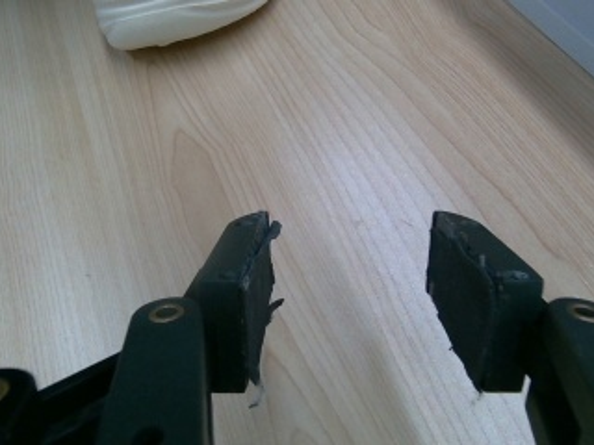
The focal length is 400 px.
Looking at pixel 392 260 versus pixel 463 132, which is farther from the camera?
pixel 463 132

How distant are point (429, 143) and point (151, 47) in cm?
17.8

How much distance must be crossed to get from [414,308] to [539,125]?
11.3cm

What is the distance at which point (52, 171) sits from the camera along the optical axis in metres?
0.223

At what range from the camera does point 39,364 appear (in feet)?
0.590

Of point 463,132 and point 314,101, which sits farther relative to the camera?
point 314,101

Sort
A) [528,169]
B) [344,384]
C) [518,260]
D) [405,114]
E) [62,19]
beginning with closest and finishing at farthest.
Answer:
1. [518,260]
2. [344,384]
3. [528,169]
4. [405,114]
5. [62,19]

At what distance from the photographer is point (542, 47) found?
0.211 metres

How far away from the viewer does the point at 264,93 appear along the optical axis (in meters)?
0.224

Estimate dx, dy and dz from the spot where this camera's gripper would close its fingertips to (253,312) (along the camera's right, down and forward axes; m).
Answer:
(-0.023, 0.011, -0.032)

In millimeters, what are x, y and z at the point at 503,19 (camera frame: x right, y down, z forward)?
(118, -116, 222)

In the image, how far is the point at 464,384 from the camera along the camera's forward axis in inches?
5.95

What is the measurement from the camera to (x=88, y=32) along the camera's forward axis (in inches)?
10.43

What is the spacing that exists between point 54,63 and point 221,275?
0.252 meters

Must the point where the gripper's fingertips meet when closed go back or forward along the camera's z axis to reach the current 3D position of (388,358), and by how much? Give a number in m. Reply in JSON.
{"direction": "forward", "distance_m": 0.047}

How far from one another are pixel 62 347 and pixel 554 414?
0.618ft

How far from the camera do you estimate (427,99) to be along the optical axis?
20.7 centimetres

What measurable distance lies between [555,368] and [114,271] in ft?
0.597

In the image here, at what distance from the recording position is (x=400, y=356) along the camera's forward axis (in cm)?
15.9

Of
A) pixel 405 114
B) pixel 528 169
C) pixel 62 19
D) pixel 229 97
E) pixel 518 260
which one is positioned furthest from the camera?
pixel 62 19

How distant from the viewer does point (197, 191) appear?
204 mm

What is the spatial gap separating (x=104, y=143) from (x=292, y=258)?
0.126 metres

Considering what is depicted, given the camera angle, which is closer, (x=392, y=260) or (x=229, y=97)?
(x=392, y=260)

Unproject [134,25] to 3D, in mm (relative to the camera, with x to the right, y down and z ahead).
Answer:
(-92, -112, 233)

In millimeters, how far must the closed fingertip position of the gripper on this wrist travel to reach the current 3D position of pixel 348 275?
66

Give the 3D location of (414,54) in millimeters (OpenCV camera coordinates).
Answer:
(66, -94, 221)

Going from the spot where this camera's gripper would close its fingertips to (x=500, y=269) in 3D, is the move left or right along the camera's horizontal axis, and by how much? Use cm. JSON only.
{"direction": "right", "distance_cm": 2.3}
